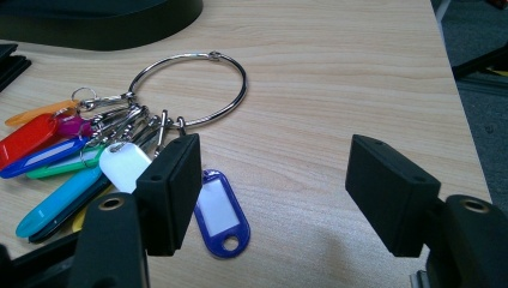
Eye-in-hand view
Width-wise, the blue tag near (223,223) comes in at 0.8 inches.
